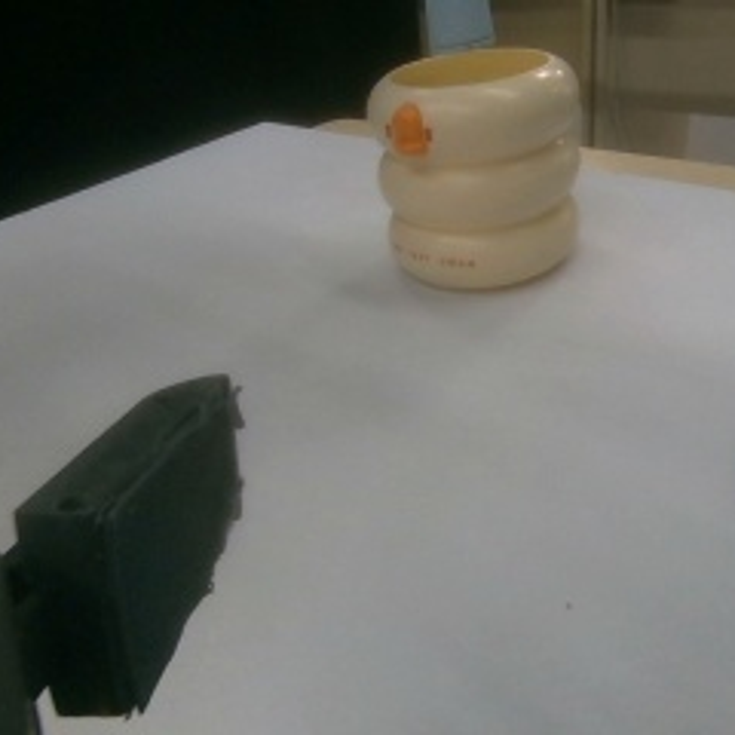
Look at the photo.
the cup - width	9 centimetres
depth of the cup	30 centimetres
